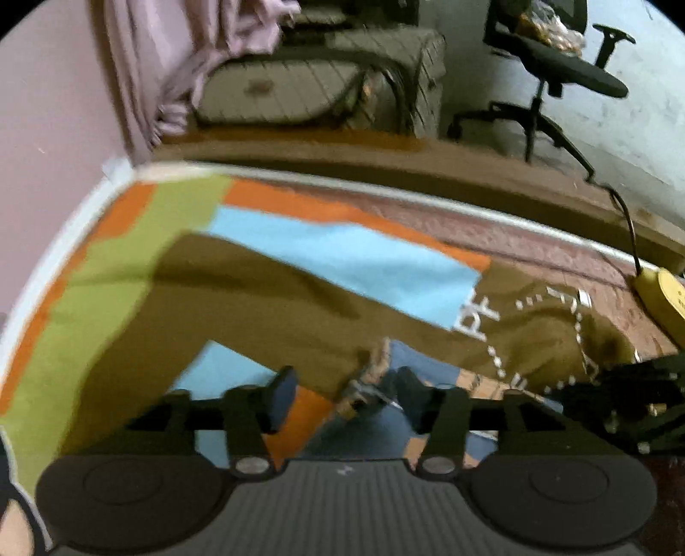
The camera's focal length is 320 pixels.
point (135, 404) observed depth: 15.4 centimetres
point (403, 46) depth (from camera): 30.5 centimetres
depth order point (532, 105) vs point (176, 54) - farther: Point (532, 105)
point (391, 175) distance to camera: 28.7 centimetres
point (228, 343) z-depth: 18.1 centimetres
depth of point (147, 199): 23.3 centimetres
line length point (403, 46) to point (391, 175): 20.3 centimetres
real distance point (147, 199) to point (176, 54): 23.7 centimetres
